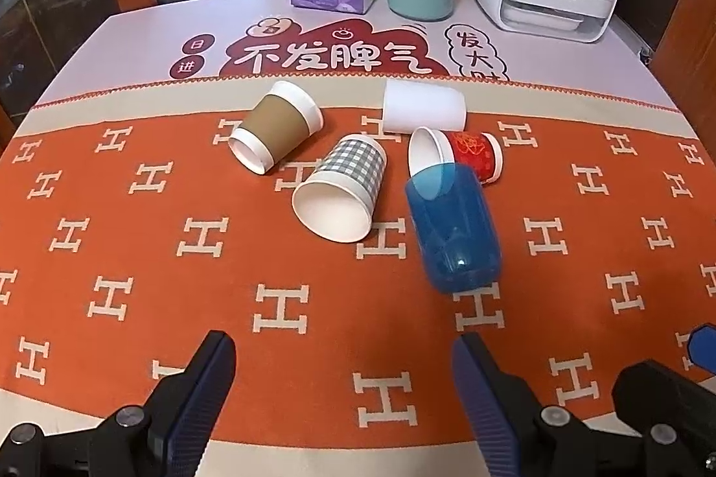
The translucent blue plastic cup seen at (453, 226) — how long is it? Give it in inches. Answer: 4.6 in
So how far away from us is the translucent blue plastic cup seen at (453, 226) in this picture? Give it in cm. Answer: 33.3 cm
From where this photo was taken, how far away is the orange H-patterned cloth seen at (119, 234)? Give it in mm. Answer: 386 mm
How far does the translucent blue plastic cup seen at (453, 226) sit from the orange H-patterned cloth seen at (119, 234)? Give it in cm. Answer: 34.4 cm
